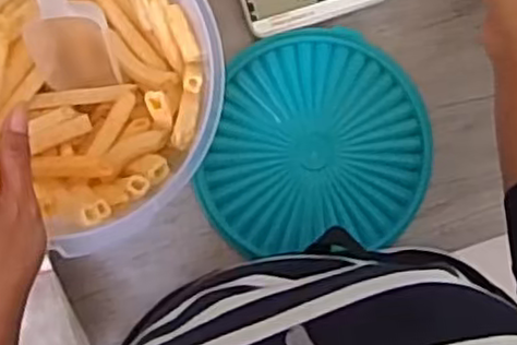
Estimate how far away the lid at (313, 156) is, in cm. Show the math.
Endpoints: (195, 176), (431, 176)
Real span ≈ 20.7 cm
Span in the image = 431 - 195 = 236 px
Focal length ≈ 750 px
Depth = focal length · real span / span in the image = 750 · 20.7 / 236 = 65.8 cm
